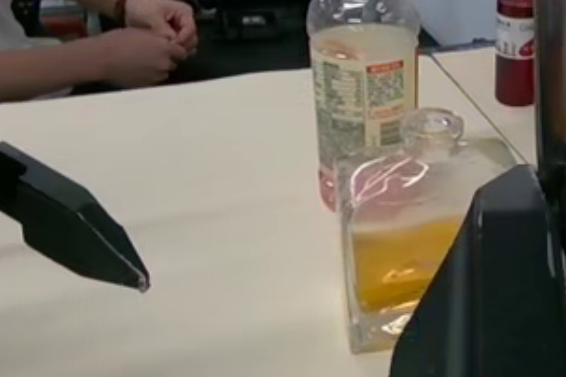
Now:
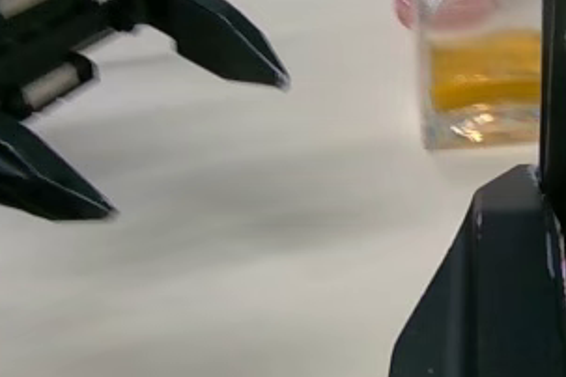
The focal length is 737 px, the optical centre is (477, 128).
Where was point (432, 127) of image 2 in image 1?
[358, 325]
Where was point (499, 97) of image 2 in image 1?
hidden
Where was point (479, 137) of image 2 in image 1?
hidden
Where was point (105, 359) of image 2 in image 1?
out of view
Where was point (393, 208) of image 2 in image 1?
out of view
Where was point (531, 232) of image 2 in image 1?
on the gripper
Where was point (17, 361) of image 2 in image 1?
out of view
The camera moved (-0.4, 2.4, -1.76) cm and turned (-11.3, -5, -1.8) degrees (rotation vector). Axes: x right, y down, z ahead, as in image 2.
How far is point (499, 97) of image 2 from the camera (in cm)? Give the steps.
In image 1: hidden, so can't triangulate
Estimated depth ≈ 37.8 cm
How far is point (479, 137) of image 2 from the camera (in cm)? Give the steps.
In image 1: hidden, so can't triangulate
Estimated depth ≈ 38.8 cm
